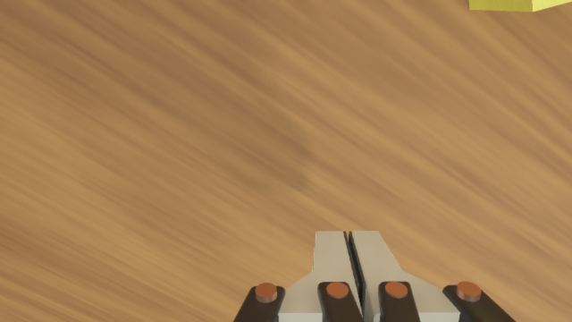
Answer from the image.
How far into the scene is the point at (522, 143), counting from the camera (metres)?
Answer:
about 0.112 m
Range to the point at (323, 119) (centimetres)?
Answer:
about 11.1 cm
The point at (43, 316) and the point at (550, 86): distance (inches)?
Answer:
about 7.6 in
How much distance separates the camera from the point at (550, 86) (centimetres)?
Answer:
about 10.5 cm
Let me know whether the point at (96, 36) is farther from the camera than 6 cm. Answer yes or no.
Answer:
yes
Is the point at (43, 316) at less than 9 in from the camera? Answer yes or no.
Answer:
yes
